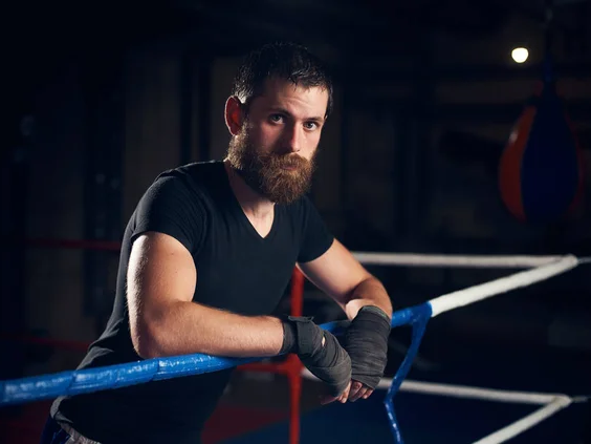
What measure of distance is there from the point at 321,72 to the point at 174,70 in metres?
4.88

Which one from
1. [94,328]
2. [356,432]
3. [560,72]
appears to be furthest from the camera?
[560,72]

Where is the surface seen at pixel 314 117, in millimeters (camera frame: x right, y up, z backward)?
(40, 216, -1606)

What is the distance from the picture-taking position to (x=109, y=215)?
18.3 feet

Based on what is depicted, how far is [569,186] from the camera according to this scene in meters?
4.40

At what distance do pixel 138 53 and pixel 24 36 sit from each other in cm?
160

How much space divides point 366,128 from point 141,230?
25.7 ft

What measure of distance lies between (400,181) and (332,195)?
0.79 metres

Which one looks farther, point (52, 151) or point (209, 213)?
point (52, 151)

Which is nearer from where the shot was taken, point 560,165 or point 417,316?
point 417,316

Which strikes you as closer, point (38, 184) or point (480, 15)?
point (38, 184)

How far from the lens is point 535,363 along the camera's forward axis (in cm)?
599

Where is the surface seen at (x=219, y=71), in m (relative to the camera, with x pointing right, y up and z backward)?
(-0.70, 1.38, -7.18)

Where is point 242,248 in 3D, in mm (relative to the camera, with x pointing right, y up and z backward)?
(-110, -54, -1622)

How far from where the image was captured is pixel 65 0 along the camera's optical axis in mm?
4711

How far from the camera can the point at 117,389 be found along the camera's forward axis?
1.55 metres

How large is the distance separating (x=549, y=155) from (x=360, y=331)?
10.5 ft

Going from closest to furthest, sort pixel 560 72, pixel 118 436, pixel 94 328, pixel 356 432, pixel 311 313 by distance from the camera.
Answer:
pixel 118 436
pixel 356 432
pixel 94 328
pixel 311 313
pixel 560 72

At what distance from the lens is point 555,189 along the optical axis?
440cm

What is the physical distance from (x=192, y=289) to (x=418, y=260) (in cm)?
115

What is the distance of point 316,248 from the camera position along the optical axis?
75.0 inches

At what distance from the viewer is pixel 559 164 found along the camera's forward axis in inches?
172

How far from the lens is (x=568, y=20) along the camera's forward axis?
8.20 m
